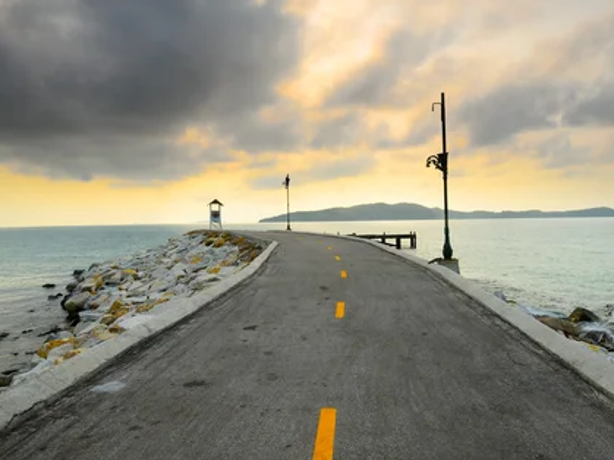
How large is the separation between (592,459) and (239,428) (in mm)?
3241

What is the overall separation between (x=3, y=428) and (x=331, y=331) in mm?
4937

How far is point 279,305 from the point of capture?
10561mm

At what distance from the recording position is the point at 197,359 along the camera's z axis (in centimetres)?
678

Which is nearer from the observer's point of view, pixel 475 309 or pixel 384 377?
pixel 384 377

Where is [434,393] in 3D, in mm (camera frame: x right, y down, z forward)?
(1536, 1964, 5227)

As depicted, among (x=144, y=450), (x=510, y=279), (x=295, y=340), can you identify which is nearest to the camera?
(x=144, y=450)

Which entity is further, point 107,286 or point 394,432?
point 107,286

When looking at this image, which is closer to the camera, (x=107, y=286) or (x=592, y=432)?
(x=592, y=432)

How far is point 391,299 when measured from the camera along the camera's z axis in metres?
11.1

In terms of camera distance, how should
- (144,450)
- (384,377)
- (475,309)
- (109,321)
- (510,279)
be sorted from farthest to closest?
(510,279)
(109,321)
(475,309)
(384,377)
(144,450)

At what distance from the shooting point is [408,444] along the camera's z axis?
159 inches

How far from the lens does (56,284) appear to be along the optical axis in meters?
40.7

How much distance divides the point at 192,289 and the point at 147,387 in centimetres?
1090

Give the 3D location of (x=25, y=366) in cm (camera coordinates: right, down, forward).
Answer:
(-978, 480, 1610)

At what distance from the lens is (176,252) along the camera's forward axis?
39.7 meters

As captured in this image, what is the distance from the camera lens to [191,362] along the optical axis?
6655 millimetres

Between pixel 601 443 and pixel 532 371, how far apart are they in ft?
6.52

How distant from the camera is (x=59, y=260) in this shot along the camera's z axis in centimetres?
7016

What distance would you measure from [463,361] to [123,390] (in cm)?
466

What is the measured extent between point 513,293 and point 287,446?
29.6 m

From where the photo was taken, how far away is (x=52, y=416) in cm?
501

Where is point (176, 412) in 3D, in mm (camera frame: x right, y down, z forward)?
(-1410, 1996, 4940)
